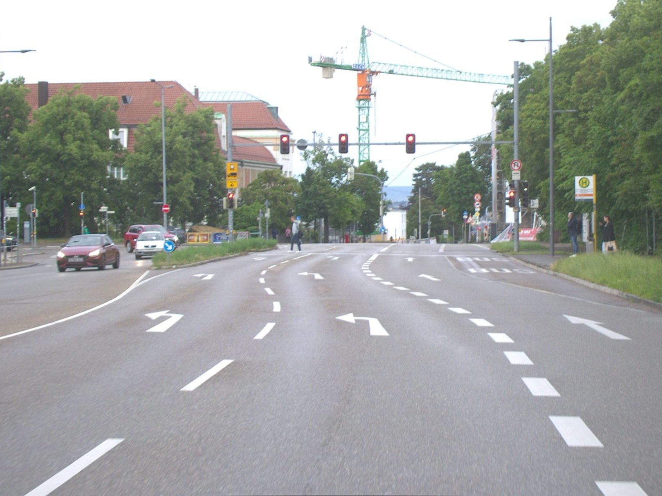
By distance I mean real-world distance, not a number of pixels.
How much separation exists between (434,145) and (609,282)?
40.0 metres

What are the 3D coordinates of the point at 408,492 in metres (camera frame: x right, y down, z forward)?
(0.46, 1.46, 8.53)

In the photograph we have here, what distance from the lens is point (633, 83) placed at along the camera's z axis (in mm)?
62447

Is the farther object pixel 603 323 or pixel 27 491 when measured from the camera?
pixel 603 323

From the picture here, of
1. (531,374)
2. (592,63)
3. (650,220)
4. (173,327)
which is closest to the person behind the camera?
(531,374)

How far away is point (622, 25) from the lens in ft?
211

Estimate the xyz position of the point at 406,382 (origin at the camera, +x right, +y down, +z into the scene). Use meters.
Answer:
(0.77, 1.36, 14.50)

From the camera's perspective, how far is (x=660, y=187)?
55.1 m

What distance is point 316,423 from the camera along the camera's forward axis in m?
11.2

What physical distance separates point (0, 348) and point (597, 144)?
2251 inches

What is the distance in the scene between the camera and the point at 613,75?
2699 inches

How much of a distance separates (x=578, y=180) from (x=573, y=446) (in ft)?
201

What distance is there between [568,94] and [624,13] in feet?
19.9

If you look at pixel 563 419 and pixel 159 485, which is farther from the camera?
pixel 563 419

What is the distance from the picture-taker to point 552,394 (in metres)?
13.5

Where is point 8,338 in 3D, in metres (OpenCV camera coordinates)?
(-4.36, 1.21, 19.20)

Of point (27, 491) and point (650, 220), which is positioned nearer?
point (27, 491)

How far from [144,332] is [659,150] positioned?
116 feet

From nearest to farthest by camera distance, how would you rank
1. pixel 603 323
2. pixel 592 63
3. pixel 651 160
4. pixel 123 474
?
pixel 123 474
pixel 603 323
pixel 651 160
pixel 592 63

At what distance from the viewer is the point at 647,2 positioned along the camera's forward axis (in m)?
74.0

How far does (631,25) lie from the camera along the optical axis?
6416cm

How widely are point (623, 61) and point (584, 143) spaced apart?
403 cm

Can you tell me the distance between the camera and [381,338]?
1950 cm
